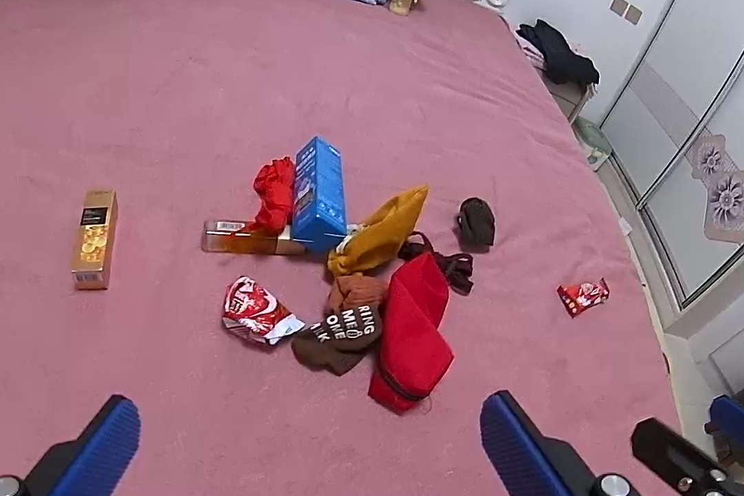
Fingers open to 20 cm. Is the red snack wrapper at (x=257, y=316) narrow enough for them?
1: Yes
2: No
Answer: 1
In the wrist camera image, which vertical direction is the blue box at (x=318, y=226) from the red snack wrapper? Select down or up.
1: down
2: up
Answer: 2
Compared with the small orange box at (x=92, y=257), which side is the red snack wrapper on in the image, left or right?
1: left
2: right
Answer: 2
